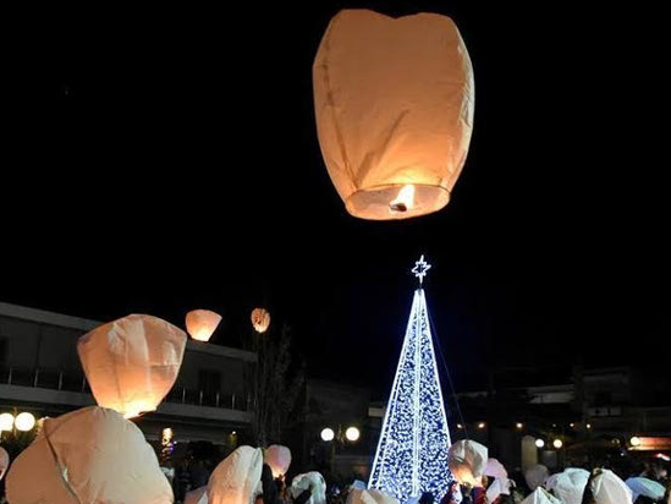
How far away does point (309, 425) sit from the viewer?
90.4ft

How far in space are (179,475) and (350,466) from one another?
14.1 meters

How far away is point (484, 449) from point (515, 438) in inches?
703

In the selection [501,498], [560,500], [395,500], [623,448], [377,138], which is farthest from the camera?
[623,448]

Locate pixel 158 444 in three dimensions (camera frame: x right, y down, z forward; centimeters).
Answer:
(-551, 599, 2208)

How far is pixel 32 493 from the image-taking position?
397cm

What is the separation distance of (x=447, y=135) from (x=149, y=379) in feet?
13.4

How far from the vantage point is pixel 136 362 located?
6218 millimetres

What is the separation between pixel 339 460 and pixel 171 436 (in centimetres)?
638

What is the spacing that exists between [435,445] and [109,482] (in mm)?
11224

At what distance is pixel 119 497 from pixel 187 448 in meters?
21.2

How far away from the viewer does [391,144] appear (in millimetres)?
3304

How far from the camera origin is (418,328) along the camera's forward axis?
1481cm

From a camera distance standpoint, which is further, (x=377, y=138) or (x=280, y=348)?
(x=280, y=348)

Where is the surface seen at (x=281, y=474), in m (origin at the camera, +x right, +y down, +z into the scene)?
(-1.03, 4.23, 13.68)

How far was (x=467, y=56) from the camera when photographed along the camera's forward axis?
3.55m

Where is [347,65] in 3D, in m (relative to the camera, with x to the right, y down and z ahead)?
(0.06, -0.88, 3.40)

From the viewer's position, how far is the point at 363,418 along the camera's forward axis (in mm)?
30693

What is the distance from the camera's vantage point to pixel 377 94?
3306mm

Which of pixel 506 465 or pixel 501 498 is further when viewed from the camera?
pixel 506 465

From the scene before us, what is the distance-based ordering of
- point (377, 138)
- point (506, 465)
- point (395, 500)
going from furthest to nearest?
point (506, 465) > point (395, 500) > point (377, 138)

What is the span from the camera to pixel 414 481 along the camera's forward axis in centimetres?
1413

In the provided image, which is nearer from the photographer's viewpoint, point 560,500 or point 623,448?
point 560,500
